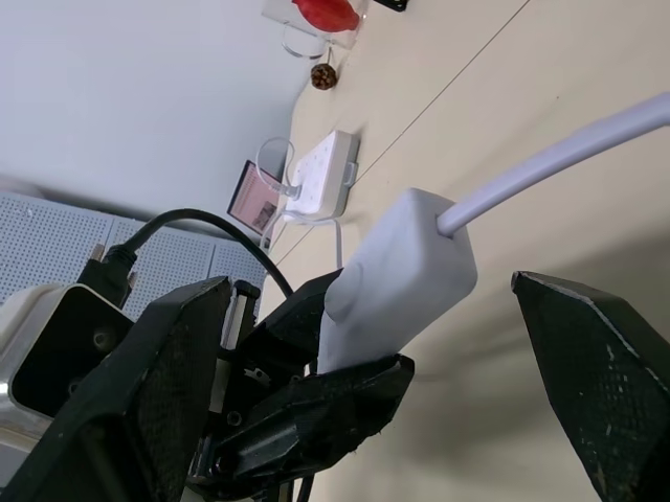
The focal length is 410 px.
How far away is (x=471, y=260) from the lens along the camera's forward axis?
8.9 centimetres

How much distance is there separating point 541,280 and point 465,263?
0.70 inches

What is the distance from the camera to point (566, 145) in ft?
0.248

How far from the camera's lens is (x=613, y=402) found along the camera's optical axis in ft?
0.215

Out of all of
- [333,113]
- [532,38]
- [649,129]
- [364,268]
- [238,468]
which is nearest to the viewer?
[649,129]

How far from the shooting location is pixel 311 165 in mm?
477

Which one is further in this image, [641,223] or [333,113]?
[333,113]

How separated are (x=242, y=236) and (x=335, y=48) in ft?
1.597

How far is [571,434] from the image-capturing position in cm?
7.7

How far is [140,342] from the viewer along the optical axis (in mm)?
66

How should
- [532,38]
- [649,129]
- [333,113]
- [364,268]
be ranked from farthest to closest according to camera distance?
[333,113], [532,38], [364,268], [649,129]

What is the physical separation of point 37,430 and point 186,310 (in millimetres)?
83

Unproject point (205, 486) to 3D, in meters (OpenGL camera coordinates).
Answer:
(-0.039, -0.074, -0.127)

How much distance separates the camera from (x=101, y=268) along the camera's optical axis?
0.165m

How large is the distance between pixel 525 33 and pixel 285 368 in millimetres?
208

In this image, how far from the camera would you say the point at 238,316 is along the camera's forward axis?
0.539ft

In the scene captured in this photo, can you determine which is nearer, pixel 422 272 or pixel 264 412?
pixel 422 272

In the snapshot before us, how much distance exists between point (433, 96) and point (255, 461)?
26.6cm

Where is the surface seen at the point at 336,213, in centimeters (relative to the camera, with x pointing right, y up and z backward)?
(0.7, 3.8, -42.6)

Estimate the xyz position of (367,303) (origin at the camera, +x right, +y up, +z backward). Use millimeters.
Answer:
(8, -12, -92)

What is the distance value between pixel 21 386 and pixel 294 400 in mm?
76

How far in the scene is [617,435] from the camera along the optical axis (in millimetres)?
65
